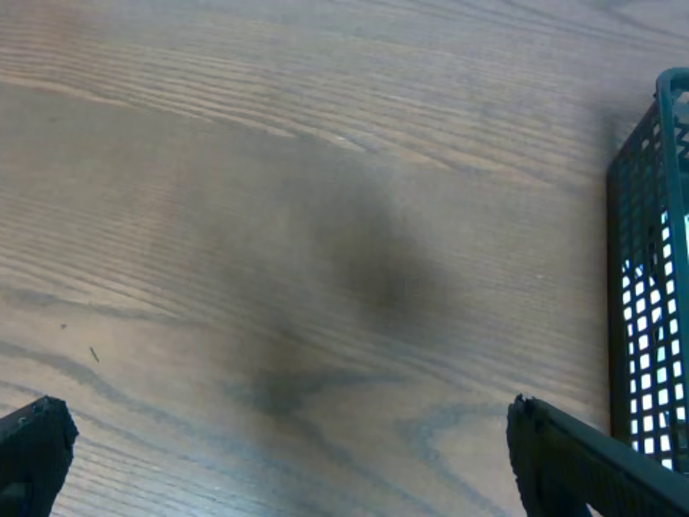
Along the tool axis, the black basket seen at x=675, y=167 sits beyond the tool tip by 21.3 centimeters.
The lateral shift required before the jaws line up with the black basket seen at x=675, y=167 is 24.3 centimeters to the right.
